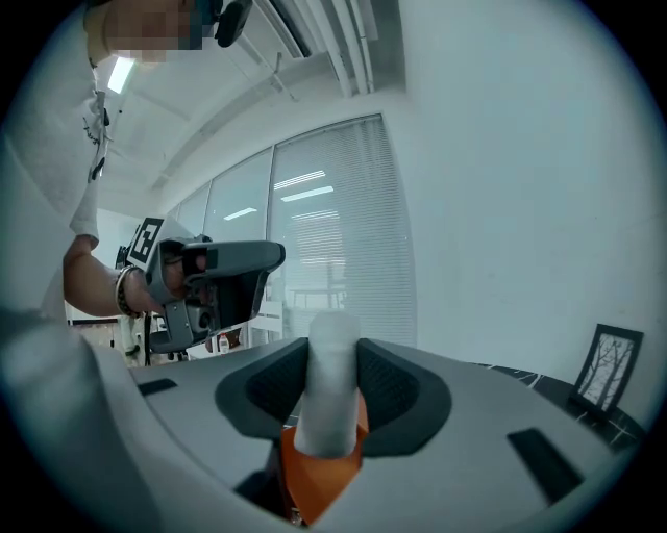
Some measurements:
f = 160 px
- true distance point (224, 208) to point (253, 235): 2.1 feet
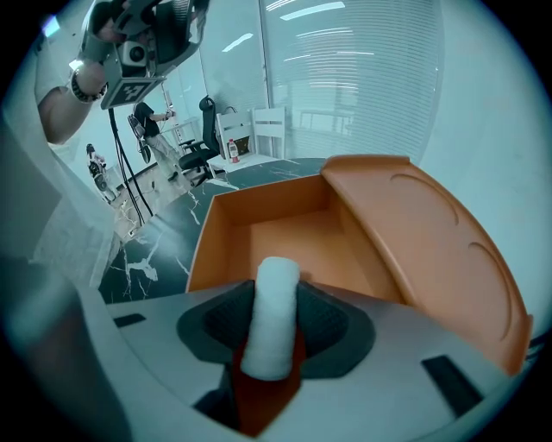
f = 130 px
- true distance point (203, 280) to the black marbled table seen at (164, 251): 0.4 feet
